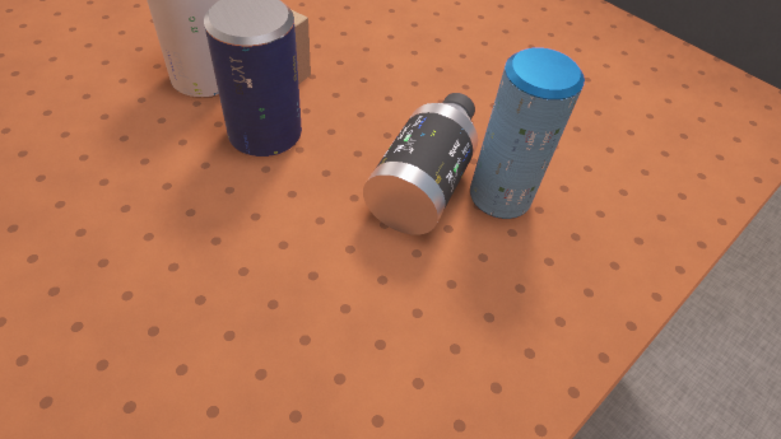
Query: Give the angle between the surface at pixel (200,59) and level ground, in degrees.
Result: 90
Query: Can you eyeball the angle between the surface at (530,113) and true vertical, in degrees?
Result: 0
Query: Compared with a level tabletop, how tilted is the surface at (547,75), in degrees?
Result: 0
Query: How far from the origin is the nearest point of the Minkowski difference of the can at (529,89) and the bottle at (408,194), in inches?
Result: 0.2
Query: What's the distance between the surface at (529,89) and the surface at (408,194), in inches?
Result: 4.4
